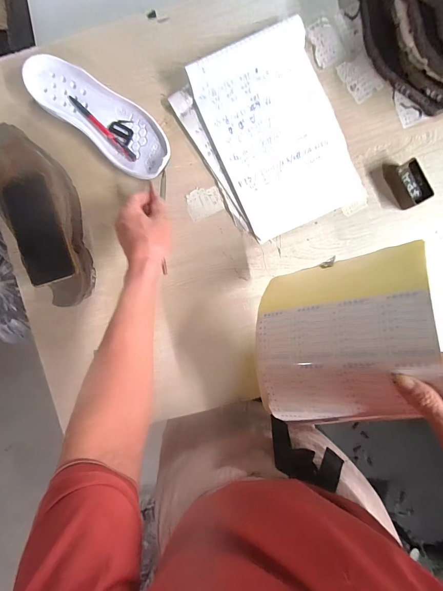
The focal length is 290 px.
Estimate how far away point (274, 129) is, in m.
0.45
